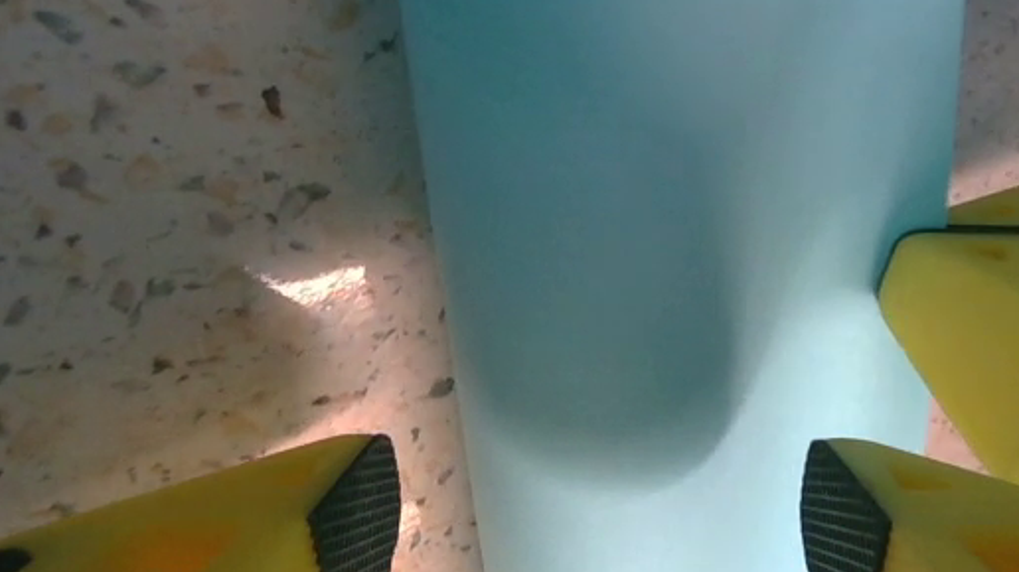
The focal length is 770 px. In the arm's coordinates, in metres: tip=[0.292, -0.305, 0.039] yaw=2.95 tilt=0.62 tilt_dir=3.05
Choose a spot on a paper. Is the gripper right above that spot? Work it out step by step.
Paper: pixel (668, 115)
Spot straight below the gripper: (531, 403)
Offset right in the picture ≈ 0.018 m
Offset up in the picture ≈ 0.039 m
Picture right, in the arm's axes = (cos(yaw), sin(yaw)) = (cos(2.95), sin(2.95)) = (-0.982, 0.190)
Picture up, in the arm's axes = (-sin(yaw), cos(yaw)) = (-0.190, -0.982)
Move = offset right × picture right + offset up × picture up = 0.018 × (-0.982, 0.190) + 0.039 × (-0.190, -0.982) = (-0.025, -0.035) m
Goal = tip + move = (0.292, -0.305) + (-0.025, -0.035) = (0.267, -0.340) m
Length of the move = √((-0.025)² + (-0.035)²) = 0.043 m
Lined up (within 0.02 m)? 0.043 ≥ 0.02, so no
